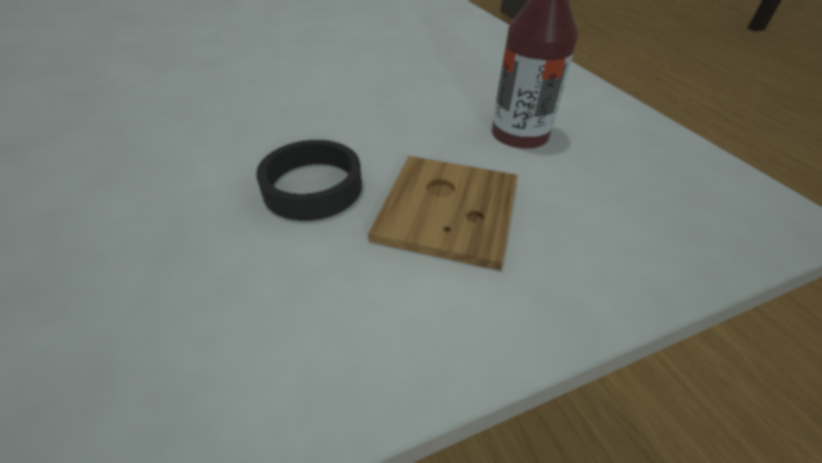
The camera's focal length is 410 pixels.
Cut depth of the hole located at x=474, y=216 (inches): 0.2
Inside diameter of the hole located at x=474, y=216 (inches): 0.6
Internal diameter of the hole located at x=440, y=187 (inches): 1.0
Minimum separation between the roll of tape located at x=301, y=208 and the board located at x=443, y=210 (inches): 1.1
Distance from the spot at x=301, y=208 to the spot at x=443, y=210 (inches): 4.7
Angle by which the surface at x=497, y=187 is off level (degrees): 0
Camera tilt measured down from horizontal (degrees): 44
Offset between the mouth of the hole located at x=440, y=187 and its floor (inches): 0.3
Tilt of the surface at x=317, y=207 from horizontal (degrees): 90
